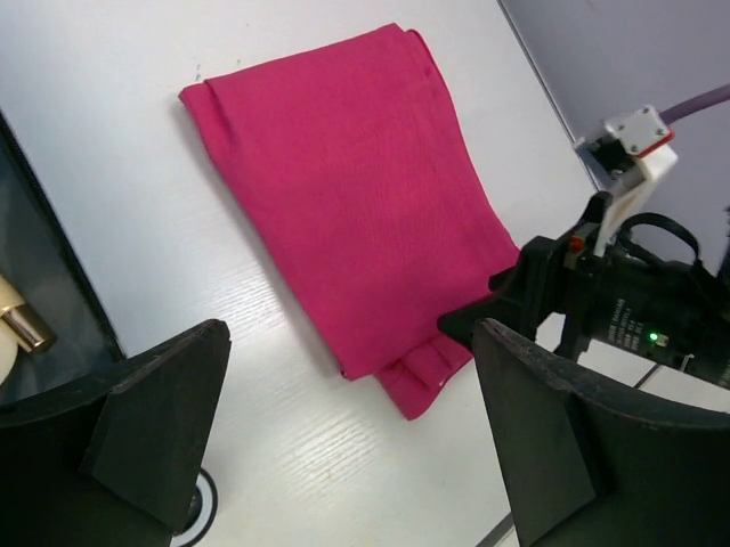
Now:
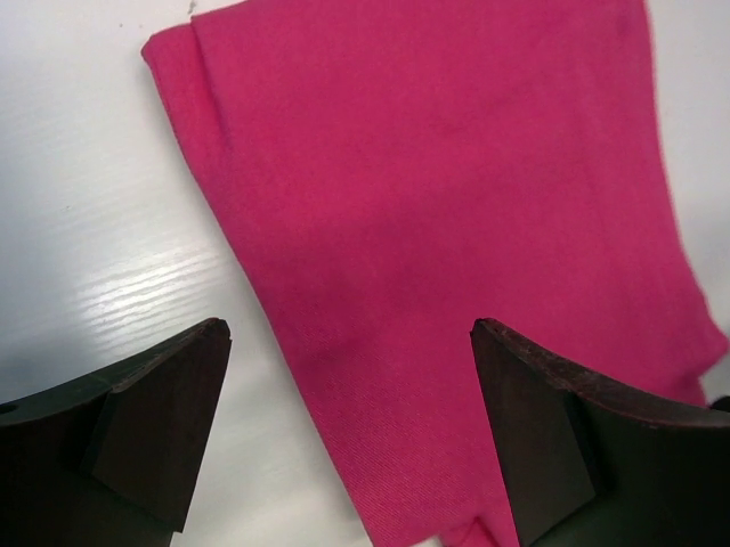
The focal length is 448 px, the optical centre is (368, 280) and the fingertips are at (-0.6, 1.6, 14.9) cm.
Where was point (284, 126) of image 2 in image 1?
[264, 134]
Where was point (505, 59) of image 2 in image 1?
[377, 106]
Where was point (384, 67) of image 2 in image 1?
[314, 108]
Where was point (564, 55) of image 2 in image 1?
[406, 104]
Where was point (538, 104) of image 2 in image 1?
[398, 129]
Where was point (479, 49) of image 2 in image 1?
[362, 100]
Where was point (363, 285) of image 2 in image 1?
[317, 220]
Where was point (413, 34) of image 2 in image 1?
[327, 92]
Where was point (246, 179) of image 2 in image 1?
[246, 161]
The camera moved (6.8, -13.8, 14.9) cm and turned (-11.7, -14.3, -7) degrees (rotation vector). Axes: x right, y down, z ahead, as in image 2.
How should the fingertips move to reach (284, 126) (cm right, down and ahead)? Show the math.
Same point in image 1: (264, 134)
Lens distortion: small
With the camera's turn undone = (264, 134) rotated by (11.7, 14.3, 7) degrees = (399, 23)
Shift in x = 399 - 284 = 115 px
Pixels from centre = 399 - 368 = 31 px
Depth = (focal length · move right - pixels from centre · move ahead) / shift = (448 · 6.8 - 31 · 14.9) / 115 = (3046.4 - 461.9) / 115 = 2584.5 / 115 = 22.5 cm
Right of the camera = (x - centre x) · depth / focal length = (284 - 368) · 22.5 / 448 = -4.2 cm
Down from the camera = (y - centre y) · depth / focal length = (126 - 280) · 22.5 / 448 = -7.7 cm
Offset = (right, down, depth) - fingertips = (-4.2, -7.7, 22.5) - (-0.6, 1.6, 14.9) = (-3.6, -9.3, 7.6) cm
Between the fingers? no
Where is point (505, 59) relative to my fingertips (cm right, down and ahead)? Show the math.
Same point in image 1: (377, 106)
Lens distortion: small
With the camera's turn undone = (377, 106) rotated by (11.7, 14.3, 7) degrees = (531, -11)
Shift in y = -11 - 59 = -70 px
Pixels from centre = -11 - 280 = -291 px
Depth = (focal length · move down - pixels from centre · move ahead) / shift = (448 · (-13.8) - (-291) · 14.9) / (-70) = (-6182.4 - (-4335.9)) / (-70) = -1846.5 / (-70) = 26.4 cm
Right of the camera ≈ 8.2 cm
Down from the camera ≈ -13.1 cm
Offset = (right, down, depth) - fingertips = (8.2, -13.1, 26.4) - (-0.6, 1.6, 14.9) = (8.8, -14.7, 11.5) cm
Between the fingers? no
